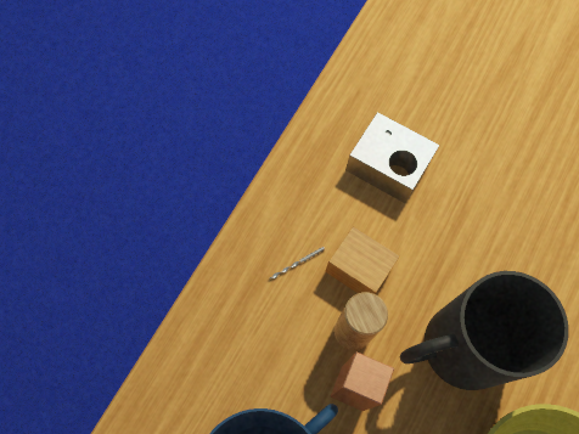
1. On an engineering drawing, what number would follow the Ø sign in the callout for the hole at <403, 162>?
3 cm
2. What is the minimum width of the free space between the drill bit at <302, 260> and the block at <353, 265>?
1 cm
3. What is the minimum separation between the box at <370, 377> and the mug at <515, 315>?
2 cm
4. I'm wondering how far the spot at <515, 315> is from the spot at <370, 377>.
16 cm
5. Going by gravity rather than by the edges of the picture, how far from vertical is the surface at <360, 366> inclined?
90 degrees
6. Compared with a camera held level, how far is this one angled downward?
69 degrees
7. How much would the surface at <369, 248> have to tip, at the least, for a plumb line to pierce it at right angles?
0 degrees
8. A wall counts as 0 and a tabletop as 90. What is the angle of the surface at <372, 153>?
90 degrees
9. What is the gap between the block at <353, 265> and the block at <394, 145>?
6 cm
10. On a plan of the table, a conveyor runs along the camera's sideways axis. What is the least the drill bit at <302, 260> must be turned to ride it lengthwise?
31 degrees
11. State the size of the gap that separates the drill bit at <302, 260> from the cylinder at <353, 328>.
6 cm
